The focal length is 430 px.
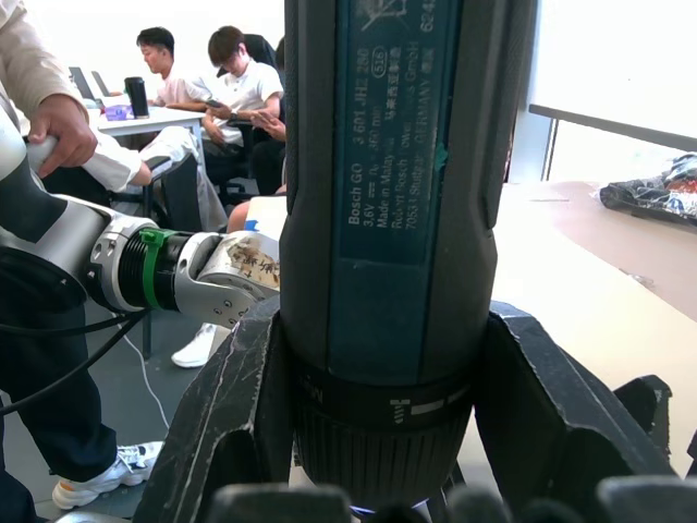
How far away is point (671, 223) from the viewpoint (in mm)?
556

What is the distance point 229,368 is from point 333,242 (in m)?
0.025

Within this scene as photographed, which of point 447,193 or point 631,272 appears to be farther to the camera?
point 631,272

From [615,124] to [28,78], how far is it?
1.178 meters

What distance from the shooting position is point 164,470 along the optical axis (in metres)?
0.055

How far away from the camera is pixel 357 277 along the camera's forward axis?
64 mm

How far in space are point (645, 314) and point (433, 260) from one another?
387mm

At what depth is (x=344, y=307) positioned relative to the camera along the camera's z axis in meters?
0.066

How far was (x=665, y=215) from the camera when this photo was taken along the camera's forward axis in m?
0.551

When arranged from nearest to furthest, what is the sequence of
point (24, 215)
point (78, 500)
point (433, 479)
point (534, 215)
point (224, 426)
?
point (224, 426) → point (433, 479) → point (24, 215) → point (534, 215) → point (78, 500)

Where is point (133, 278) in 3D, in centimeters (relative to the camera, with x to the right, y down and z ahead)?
(-14.2, 1.2, 27.7)

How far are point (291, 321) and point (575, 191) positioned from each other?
29.29 inches

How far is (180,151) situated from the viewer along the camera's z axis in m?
1.596

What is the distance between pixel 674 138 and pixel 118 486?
139.6 centimetres

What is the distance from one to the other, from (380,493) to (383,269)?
0.154 ft

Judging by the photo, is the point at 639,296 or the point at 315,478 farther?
the point at 639,296

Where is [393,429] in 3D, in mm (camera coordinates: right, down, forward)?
(7, 29, 73)

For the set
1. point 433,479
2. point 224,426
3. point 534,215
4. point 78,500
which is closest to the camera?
point 224,426

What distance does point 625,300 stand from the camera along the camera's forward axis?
0.384 m

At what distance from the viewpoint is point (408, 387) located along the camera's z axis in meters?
0.070

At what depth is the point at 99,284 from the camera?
0.281m

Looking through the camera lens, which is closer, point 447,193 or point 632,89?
point 447,193

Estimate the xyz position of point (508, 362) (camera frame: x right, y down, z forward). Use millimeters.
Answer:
(26, 17, 69)
